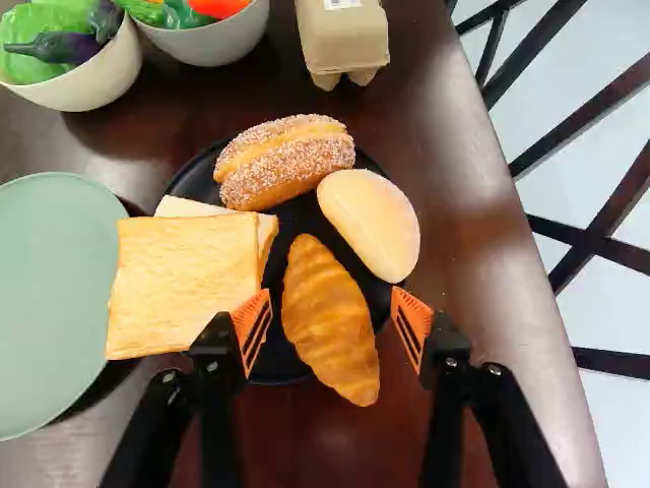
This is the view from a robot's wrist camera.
(1) the pale bun, width
Roughly is fine.
Solution: About 61 mm
(2) Can you estimate how far the black plate located at (287,372) is from the sugared roll? Roughly is fine.
Solution: About 181 mm
(3) Need to know how long the pale bun is before moving on. Roughly is fine.
Solution: About 105 mm
(4) What distance is the black plate located at (287,372) from the camera at? Roughly is fine.
Solution: About 205 mm
(5) Estimate the distance that separates the egg carton and the pale bun. Roughly is fine.
Solution: About 206 mm
(6) Which one is deeper in the image, the egg carton or the sugared roll?
Solution: The egg carton
